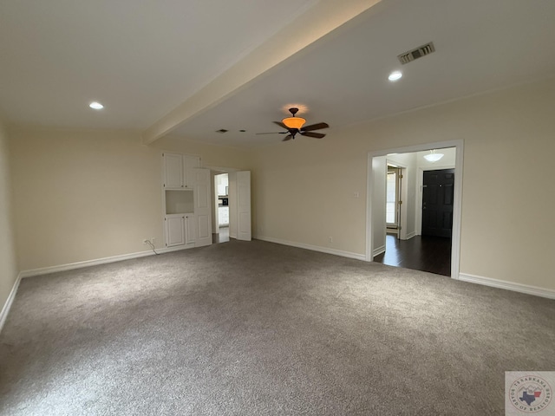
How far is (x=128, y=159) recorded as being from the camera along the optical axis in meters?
4.89

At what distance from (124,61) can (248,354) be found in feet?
9.91

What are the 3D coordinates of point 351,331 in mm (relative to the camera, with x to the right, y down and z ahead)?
(740, 1233, 2299)

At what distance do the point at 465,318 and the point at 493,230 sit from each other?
164 centimetres

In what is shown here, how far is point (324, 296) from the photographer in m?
3.08

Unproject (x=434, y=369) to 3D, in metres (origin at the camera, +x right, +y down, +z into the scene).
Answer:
(1.22, 1.26, 1.79)

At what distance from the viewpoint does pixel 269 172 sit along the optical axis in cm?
665

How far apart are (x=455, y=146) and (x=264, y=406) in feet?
13.9

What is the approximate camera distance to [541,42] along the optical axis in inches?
87.0

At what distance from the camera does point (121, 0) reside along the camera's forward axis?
5.24 feet

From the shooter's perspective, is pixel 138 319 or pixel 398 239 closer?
pixel 138 319

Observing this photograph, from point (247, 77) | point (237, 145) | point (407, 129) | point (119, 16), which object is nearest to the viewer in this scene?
point (119, 16)

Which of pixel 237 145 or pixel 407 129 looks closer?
pixel 407 129

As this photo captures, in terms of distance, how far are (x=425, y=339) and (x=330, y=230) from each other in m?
3.23

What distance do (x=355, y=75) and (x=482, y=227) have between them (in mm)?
2916

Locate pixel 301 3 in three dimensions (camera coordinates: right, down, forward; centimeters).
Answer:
(18, -153, 172)

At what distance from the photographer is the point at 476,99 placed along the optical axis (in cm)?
341

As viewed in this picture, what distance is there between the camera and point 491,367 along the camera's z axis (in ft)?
5.94

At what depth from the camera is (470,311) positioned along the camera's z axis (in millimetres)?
2660

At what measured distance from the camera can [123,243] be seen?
16.0 ft

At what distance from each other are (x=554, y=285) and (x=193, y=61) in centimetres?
514

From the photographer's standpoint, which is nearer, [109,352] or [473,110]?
[109,352]

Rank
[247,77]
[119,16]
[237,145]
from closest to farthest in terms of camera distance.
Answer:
[119,16] < [247,77] < [237,145]
